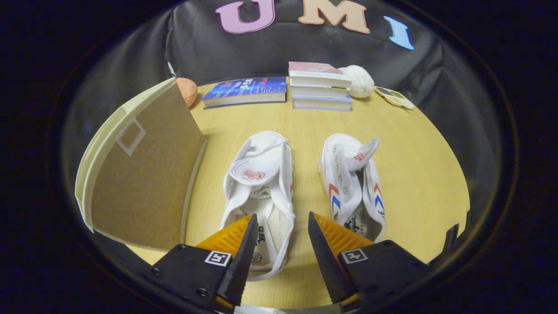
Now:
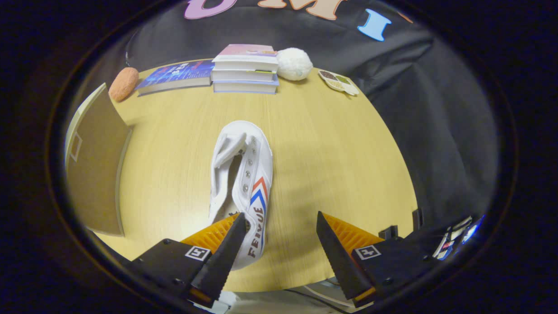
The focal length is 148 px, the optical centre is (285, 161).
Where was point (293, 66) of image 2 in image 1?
[359, 83]
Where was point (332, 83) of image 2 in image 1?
[391, 99]
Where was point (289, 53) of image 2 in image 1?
[352, 70]
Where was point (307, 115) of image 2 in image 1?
[383, 130]
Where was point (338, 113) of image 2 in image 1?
[405, 127]
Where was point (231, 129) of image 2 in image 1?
[335, 140]
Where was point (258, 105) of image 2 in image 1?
[339, 121]
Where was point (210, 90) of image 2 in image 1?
[288, 106]
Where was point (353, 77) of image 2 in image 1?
[402, 90]
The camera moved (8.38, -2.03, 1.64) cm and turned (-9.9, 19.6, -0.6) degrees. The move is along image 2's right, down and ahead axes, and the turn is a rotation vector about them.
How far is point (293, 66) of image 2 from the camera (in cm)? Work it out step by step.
Same point in image 1: (359, 83)
Lens distortion: too large to triangulate
Depth by eye ≈ 33.5 cm
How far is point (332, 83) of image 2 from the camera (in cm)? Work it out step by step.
Same point in image 1: (391, 99)
Lens distortion: too large to triangulate
Depth by eye ≈ 44.4 cm
